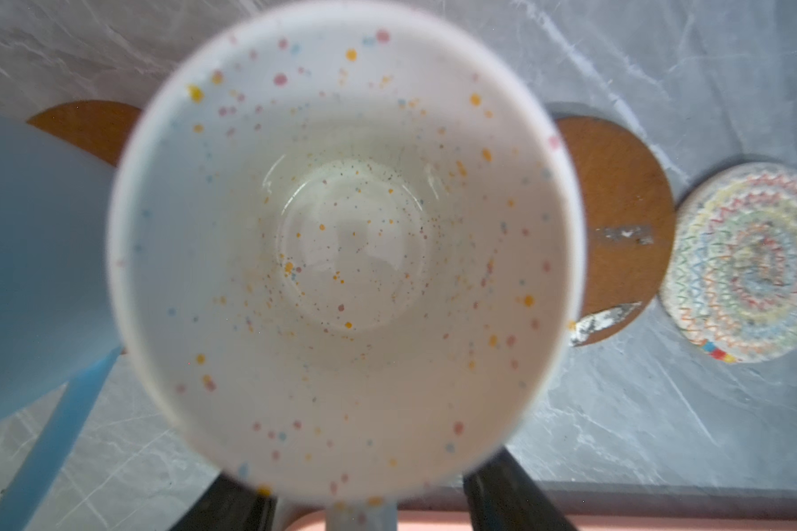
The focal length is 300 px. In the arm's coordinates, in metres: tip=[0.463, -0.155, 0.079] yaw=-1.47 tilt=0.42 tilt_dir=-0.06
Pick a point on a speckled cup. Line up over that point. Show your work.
Speckled cup: pixel (346, 240)
Where the gripper would land: (361, 352)
Offset right in the image ≈ -0.007 m
Offset up in the image ≈ 0.056 m
Image right, in the arm's axes = (cos(yaw), sin(yaw)) = (cos(-1.47), sin(-1.47)) = (0.101, -0.995)
Image up, in the arm's axes = (-sin(yaw), cos(yaw)) = (0.995, 0.101)
Move = offset right × image right + offset up × image up = -0.007 × (0.101, -0.995) + 0.056 × (0.995, 0.101) = (0.055, 0.013) m
Target = tip + move = (0.463, -0.155) + (0.055, 0.013) = (0.518, -0.142) m
Length of the move = √(0.055² + 0.013²) = 0.057 m
Lined up to begin with (within 0.02 m)? 0.057 ≥ 0.02, so no
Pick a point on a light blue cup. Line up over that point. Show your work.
Light blue cup: pixel (37, 337)
Where the gripper would land: (361, 352)
Offset right in the image ≈ -0.076 m
Offset up in the image ≈ 0.036 m
Image right, in the arm's axes = (cos(yaw), sin(yaw)) = (cos(-1.47), sin(-1.47)) = (0.101, -0.995)
Image up, in the arm's axes = (-sin(yaw), cos(yaw)) = (0.995, 0.101)
Move = offset right × image right + offset up × image up = -0.076 × (0.101, -0.995) + 0.036 × (0.995, 0.101) = (0.028, 0.079) m
Target = tip + move = (0.463, -0.155) + (0.028, 0.079) = (0.491, -0.076) m
Length of the move = √(0.028² + 0.079²) = 0.084 m
Lined up to begin with (within 0.02 m)? 0.084 ≥ 0.02, so no
